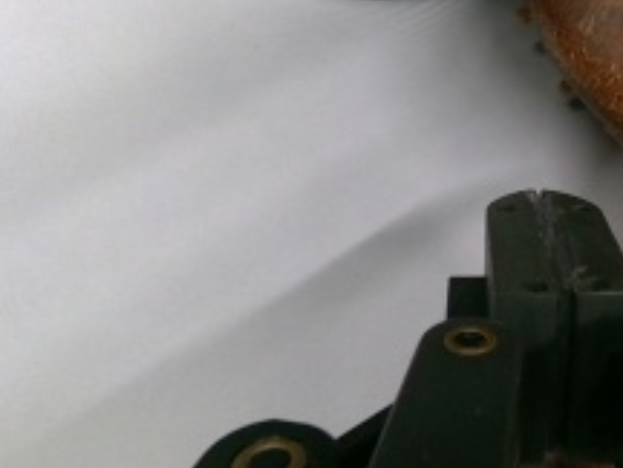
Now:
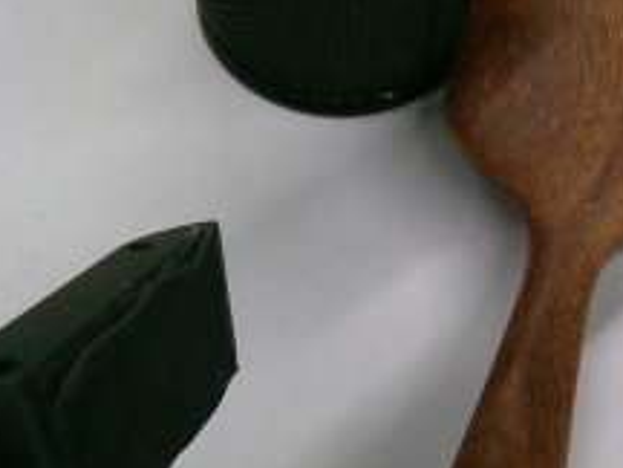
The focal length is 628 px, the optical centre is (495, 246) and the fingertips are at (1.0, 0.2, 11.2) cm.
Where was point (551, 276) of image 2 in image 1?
out of view
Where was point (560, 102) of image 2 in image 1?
out of view
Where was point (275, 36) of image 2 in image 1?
out of view
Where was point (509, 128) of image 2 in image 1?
out of view
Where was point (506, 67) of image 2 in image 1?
out of view
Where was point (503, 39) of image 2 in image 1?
out of view
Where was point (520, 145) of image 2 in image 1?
out of view
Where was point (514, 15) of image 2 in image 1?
out of view
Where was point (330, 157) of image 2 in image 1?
[349, 53]
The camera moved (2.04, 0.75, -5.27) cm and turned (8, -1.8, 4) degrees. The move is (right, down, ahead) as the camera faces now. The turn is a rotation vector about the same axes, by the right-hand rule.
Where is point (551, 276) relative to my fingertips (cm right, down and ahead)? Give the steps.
In image 1: out of view, so can't triangulate
Depth ≈ 14.8 cm
Right of the camera = (x - centre x) * depth / focal length = (551 - 495) * 14.8 / 628 = 1.3 cm
Down from the camera = (y - centre y) * depth / focal length = (276 - 246) * 14.8 / 628 = 0.7 cm
Offset = (right, down, depth) - fingertips = (1.3, 0.7, 14.8) - (1.0, 0.2, 11.2) = (0.3, 0.5, 3.6) cm
Would closing now pinch that exact spot? no
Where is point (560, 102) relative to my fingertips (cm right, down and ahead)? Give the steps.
In image 1: out of view, so can't triangulate
Depth ≈ 15.3 cm
Right of the camera = (x - centre x) * depth / focal length = (560 - 495) * 15.3 / 628 = 1.6 cm
Down from the camera = (y - centre y) * depth / focal length = (102 - 246) * 15.3 / 628 = -3.5 cm
Offset = (right, down, depth) - fingertips = (1.6, -3.5, 15.3) - (1.0, 0.2, 11.2) = (0.6, -3.7, 4.1) cm
Would closing now pinch that exact spot? no
